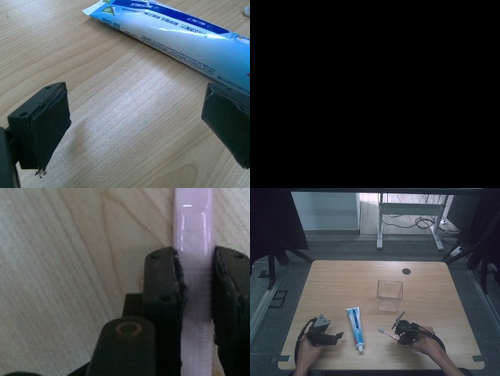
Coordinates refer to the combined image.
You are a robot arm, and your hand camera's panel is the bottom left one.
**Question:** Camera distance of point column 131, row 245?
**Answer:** 11.0 cm from the camera.

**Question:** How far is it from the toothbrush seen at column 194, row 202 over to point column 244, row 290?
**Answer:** That's roughly 4.2 cm.

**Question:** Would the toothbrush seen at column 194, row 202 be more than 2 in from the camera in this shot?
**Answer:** yes

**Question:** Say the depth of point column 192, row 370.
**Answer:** Roughly 9.7 cm.

